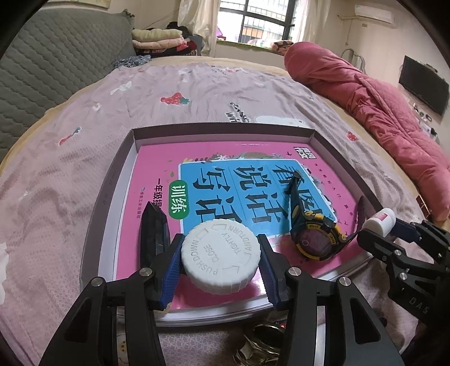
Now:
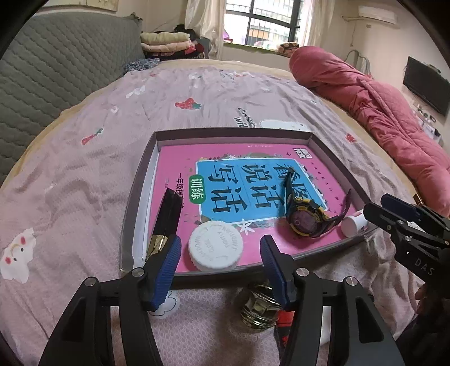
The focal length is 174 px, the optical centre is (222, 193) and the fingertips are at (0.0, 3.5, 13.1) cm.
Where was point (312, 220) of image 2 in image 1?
[324, 241]
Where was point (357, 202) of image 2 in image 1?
[369, 210]
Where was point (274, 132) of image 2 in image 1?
[271, 128]
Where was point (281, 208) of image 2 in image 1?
[284, 222]
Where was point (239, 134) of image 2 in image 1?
[231, 130]
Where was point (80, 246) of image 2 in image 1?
[47, 269]
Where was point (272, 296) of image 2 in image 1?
[271, 342]
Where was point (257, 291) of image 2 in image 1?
[254, 339]
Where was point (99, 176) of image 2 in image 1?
[71, 183]
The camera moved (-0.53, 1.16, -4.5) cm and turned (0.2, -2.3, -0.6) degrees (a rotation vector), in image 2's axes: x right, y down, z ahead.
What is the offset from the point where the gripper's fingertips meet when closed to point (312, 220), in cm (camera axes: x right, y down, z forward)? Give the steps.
In image 1: (324, 241)
Lens distortion: too large to triangulate
Estimated depth ≈ 15.6 cm
Right of the camera ≈ 9.0 cm
Down from the camera ≈ 2.8 cm
From the fingertips = (right, down, depth) - fingertips = (9.0, 2.8, 15.6) - (0.0, 3.5, 13.1) = (9.0, -0.7, 2.5) cm
If I closed now, would that point be between the fingertips? no
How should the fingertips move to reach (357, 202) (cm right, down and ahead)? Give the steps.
In image 1: (369, 210)
Lens distortion: too large to triangulate
Estimated depth ≈ 20.6 cm
Right of the camera ≈ 20.6 cm
Down from the camera ≈ 1.4 cm
From the fingertips = (right, down, depth) - fingertips = (20.6, 1.4, 20.6) - (0.0, 3.5, 13.1) = (20.6, -2.1, 7.5) cm
If I closed now, would that point be between the fingertips? no
